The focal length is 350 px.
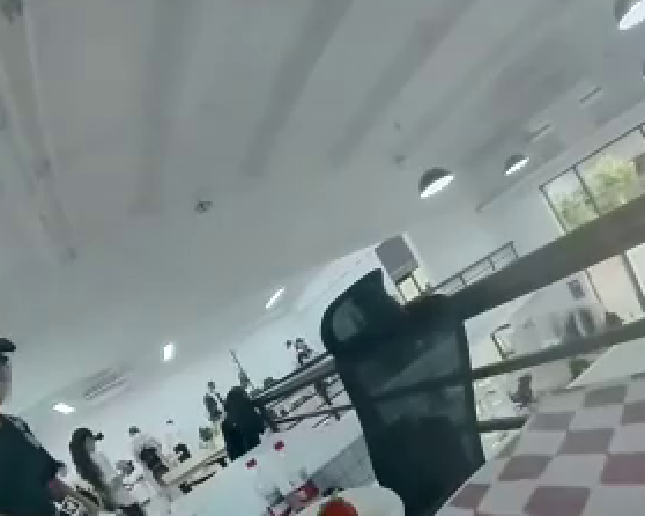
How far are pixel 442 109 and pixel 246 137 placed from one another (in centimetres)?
298.1

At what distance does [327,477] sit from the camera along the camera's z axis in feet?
3.254

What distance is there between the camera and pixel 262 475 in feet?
3.046

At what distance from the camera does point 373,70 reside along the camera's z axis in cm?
430.4

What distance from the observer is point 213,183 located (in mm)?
4717

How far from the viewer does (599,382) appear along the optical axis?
1.923 ft

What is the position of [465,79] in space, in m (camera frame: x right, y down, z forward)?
(1.966, -2.644, 4.869)

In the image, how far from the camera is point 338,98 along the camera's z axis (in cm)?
449.8

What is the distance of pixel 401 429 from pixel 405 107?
5.027 meters

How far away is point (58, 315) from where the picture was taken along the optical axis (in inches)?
157.51

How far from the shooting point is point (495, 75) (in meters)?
4.833

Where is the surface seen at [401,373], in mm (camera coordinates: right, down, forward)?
(226, 322, 943)

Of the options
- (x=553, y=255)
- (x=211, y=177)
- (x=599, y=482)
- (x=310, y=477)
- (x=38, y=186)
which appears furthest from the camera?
(x=211, y=177)

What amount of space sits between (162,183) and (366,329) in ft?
12.719

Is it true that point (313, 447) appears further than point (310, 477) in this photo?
Yes

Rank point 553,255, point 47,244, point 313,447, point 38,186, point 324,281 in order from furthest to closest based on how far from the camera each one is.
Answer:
point 324,281, point 47,244, point 38,186, point 313,447, point 553,255

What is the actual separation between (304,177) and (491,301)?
181.68 inches

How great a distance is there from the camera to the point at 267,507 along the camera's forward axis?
87.8 cm

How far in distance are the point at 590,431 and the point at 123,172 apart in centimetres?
427.9

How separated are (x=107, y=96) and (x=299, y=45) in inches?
73.33

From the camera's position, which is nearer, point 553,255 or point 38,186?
point 553,255

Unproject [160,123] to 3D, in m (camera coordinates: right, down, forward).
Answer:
(-1.583, -1.391, 3.457)

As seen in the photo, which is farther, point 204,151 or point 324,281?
point 324,281
